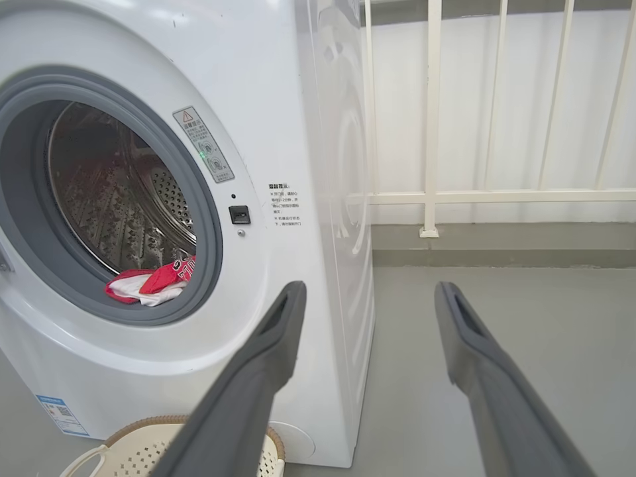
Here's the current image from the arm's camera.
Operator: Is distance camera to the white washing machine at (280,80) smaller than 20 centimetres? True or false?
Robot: False.
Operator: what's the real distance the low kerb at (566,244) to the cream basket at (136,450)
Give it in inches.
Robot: approx 45.0 inches
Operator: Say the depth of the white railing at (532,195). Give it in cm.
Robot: Estimated at 92.7 centimetres.
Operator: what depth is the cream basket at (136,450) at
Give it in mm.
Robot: Close to 519 millimetres.
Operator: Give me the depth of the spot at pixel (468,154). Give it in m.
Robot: Looks like 1.006 metres.
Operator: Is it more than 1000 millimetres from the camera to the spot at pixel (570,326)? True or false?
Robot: False.
